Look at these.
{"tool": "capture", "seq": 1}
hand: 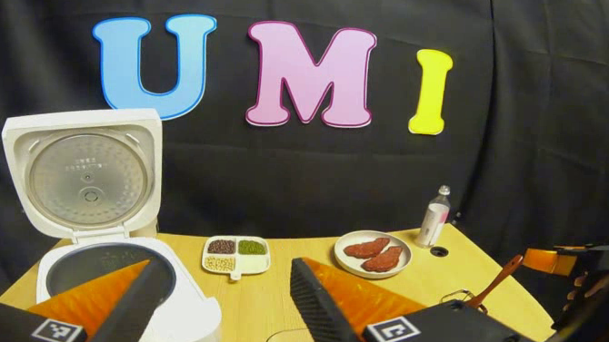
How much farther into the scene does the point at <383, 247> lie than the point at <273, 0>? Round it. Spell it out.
thirteen centimetres
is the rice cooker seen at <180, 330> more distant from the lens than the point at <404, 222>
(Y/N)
N
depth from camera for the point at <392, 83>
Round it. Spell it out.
seventy-nine centimetres
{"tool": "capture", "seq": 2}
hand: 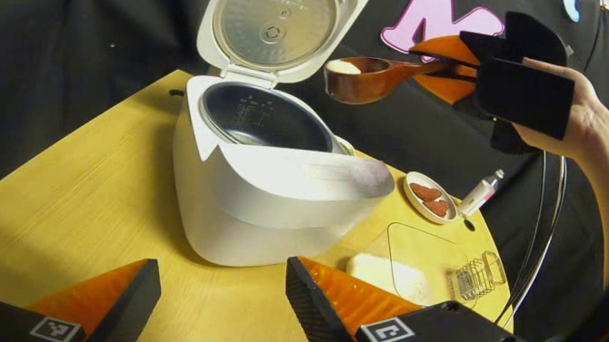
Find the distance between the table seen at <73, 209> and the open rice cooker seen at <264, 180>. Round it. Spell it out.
twenty-six centimetres
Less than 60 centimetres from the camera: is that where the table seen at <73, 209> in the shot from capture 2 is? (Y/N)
Y
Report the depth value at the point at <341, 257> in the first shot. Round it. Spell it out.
seventy-one centimetres
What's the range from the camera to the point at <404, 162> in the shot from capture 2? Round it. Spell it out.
ninety-eight centimetres
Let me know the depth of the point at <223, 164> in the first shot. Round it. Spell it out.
seventy-five centimetres
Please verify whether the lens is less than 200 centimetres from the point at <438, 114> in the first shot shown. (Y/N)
Y
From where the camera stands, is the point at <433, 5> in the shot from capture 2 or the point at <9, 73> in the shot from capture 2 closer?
the point at <9, 73> in the shot from capture 2
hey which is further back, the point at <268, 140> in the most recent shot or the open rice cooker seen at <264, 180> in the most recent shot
the point at <268, 140> in the most recent shot
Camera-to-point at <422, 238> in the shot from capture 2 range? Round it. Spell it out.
fifty-five centimetres
